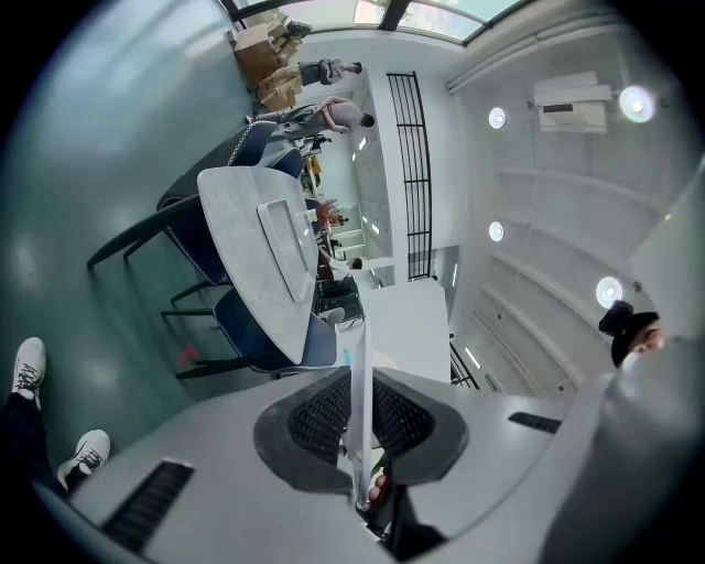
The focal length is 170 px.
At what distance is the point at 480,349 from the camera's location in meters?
5.202

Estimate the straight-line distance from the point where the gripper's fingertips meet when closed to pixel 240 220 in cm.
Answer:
42.3

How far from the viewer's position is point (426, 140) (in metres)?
3.140

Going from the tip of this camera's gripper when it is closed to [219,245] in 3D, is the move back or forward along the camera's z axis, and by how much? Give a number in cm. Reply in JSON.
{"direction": "forward", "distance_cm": 15.2}

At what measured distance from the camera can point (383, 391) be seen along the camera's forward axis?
0.081 meters

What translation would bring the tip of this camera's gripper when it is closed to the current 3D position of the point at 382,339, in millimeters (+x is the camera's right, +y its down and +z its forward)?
(530, 1094, 3161)

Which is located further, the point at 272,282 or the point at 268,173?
the point at 268,173

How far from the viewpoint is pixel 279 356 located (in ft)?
1.700

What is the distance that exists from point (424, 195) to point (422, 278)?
245.9 centimetres

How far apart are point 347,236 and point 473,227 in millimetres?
4512

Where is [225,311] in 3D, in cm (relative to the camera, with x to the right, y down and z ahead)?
(-53.5, 11.3, 57.4)

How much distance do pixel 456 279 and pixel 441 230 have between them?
6.054 feet

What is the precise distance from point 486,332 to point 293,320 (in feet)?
21.861

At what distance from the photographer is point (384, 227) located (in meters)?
4.683

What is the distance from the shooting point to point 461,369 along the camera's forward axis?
4145mm

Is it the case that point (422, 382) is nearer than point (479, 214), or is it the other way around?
point (422, 382)

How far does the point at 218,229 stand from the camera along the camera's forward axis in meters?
0.262

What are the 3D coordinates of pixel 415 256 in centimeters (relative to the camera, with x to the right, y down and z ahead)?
(179.8, -83.2, 484.3)

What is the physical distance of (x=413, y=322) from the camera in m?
3.533

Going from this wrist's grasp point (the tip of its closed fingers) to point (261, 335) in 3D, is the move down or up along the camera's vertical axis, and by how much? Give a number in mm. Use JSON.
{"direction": "down", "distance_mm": 194}

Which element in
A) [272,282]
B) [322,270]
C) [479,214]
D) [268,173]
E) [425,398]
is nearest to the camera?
[425,398]

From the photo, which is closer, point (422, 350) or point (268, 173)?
point (268, 173)

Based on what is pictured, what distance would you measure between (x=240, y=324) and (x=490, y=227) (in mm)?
5179

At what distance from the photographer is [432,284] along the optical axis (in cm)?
451.4

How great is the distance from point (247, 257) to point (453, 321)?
7.088 m

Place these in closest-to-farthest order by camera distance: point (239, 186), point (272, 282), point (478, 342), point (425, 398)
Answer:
1. point (425, 398)
2. point (239, 186)
3. point (272, 282)
4. point (478, 342)

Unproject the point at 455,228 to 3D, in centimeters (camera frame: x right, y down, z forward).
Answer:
(293.2, -163.2, 438.5)
